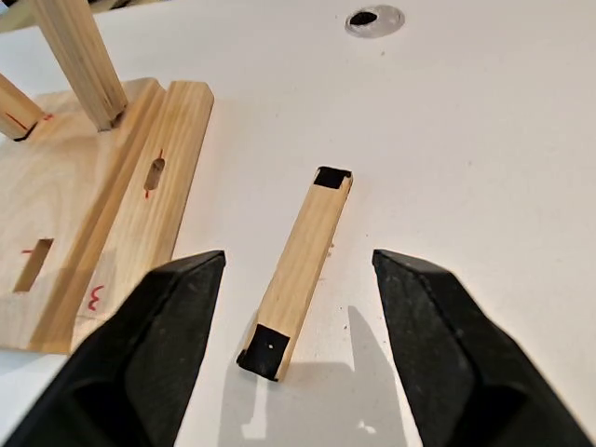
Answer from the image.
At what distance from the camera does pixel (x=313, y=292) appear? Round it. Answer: 16 cm.
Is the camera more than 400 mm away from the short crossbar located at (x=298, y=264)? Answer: Nope.
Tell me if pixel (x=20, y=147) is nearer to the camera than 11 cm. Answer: Nope.
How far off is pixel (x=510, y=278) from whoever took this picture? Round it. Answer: 15 cm.
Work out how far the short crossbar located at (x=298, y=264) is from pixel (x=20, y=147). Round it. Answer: 26 cm.
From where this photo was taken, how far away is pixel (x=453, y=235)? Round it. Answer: 17 cm.
